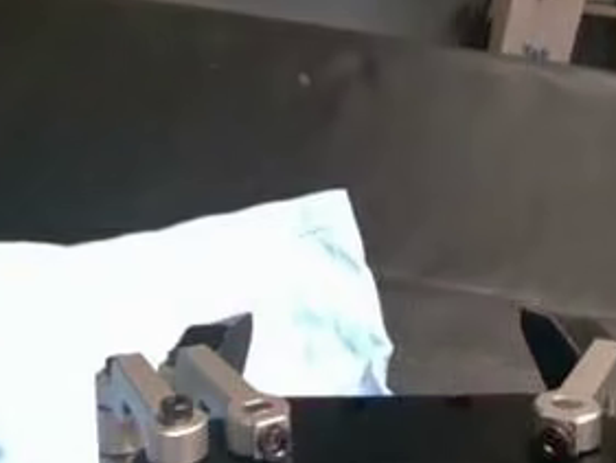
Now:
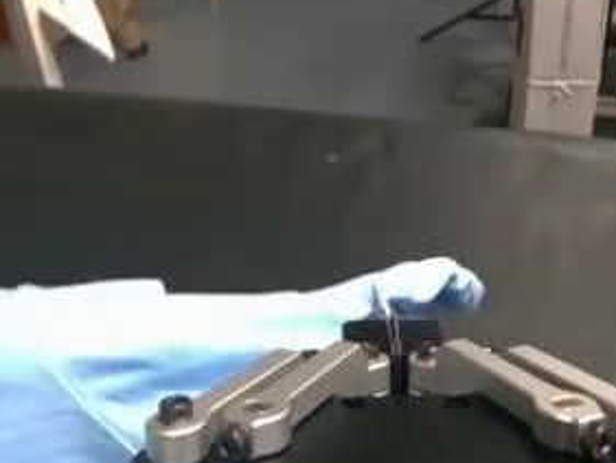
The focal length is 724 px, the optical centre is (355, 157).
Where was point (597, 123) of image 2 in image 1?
[581, 24]
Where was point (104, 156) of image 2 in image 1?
[38, 62]
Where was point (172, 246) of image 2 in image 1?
[113, 178]
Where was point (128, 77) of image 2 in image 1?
out of view
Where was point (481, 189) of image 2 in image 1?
[468, 125]
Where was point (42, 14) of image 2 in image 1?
out of view
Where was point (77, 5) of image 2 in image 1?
out of view
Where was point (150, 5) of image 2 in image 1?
out of view
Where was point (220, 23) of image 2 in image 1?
out of view
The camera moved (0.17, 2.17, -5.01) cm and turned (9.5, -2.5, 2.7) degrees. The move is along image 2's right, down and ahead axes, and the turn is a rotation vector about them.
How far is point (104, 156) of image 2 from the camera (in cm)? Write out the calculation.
Same point in image 1: (38, 62)
Lens distortion: small
With the camera's turn undone = (38, 62) rotated by (-9.5, 2.5, -2.7) degrees = (76, 197)
Parallax in y = 197 - 156 = 41 px
Pixels from centre = 197 - 157 = 40 px
Depth = (focal length * move down - pixels from centre * move ahead) / parallax = (724 * 2.17 - 40 * (-5.01)) / 41 = (1571.08 - (-200.4)) / 41 = 1771.48 / 41 = 43.2 cm
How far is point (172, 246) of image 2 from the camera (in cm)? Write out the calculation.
Same point in image 1: (113, 178)
Lens distortion: small
With the camera's turn undone = (113, 178) rotated by (-9.5, 2.5, -2.7) degrees = (147, 310)
Parallax in y = 310 - 246 = 64 px
Pixels from centre = 310 - 157 = 153 px
Depth = (focal length * move down - pixels from centre * move ahead) / parallax = (724 * 2.17 - 153 * (-5.01)) / 64 = (1571.08 - (-766.53)) / 64 = 2337.61 / 64 = 36.5 cm
